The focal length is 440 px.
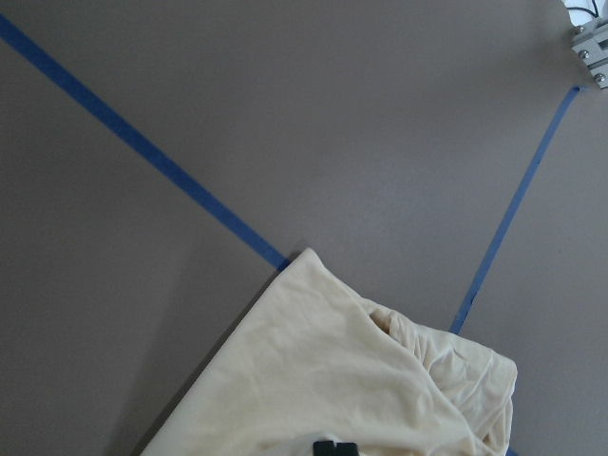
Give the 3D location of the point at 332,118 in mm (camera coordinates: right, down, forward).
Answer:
(20, -83, 326)

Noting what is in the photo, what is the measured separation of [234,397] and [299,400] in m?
0.045

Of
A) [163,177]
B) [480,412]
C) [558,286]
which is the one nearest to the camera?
[163,177]

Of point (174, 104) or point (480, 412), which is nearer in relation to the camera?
point (174, 104)

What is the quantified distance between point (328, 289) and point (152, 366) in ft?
0.397

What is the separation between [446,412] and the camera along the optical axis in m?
0.335

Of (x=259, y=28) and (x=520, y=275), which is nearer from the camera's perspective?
(x=259, y=28)

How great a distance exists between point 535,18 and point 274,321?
15.80 inches

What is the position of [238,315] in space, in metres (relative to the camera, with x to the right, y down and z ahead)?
(-0.042, 0.054, 0.280)

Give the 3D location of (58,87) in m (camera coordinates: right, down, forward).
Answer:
(-0.138, -0.080, 0.248)

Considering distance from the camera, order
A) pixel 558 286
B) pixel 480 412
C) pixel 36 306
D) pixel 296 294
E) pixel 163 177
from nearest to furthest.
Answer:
pixel 36 306 → pixel 163 177 → pixel 296 294 → pixel 480 412 → pixel 558 286

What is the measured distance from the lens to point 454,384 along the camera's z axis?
343 mm

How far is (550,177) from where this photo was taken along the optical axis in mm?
431

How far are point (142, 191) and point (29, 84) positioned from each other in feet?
0.268

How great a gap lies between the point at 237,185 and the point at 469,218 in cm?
20.5

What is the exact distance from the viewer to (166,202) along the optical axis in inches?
10.55

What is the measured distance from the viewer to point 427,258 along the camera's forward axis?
350 mm

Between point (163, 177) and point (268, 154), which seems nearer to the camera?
point (163, 177)

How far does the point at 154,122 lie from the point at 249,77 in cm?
7.3

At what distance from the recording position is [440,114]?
373 mm

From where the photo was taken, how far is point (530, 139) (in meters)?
0.422

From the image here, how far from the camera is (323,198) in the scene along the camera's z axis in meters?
0.315

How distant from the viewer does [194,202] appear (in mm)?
275
